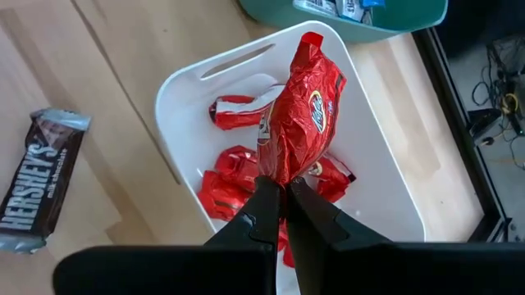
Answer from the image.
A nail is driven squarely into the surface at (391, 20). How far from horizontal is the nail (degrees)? 12°
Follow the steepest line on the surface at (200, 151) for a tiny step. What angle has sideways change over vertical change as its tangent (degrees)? 86°
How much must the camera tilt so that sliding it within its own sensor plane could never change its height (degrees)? 27°
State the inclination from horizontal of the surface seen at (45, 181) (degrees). 2°
